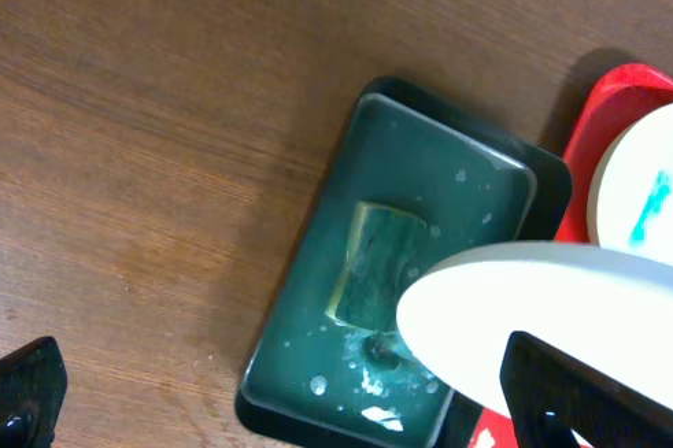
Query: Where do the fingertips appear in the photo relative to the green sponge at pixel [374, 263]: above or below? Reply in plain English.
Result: In the photo, the fingertips are below the green sponge at pixel [374, 263].
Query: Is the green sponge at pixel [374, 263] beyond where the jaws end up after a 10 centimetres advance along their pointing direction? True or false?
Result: true
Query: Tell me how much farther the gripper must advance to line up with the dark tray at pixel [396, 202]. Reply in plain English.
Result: The fingertips would draw even with the dark tray at pixel [396, 202] after a forward move of 25.0 centimetres.
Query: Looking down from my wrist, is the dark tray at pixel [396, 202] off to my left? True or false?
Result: false
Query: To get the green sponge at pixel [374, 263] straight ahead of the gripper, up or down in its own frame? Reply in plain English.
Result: In the tool frame, pointing straight at the green sponge at pixel [374, 263] requires the gripper to move down.
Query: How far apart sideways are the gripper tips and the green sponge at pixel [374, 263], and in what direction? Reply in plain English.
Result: Relative to the jaws, the side-to-side position of the green sponge at pixel [374, 263] is 6.9 centimetres right.
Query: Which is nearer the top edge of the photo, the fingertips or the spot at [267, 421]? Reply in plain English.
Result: The fingertips are nearer the top of the photo than the spot at [267, 421].
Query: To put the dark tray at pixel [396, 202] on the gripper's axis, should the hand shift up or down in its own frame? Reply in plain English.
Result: In the gripper's own frame, the vertical direction toward the dark tray at pixel [396, 202] is down.
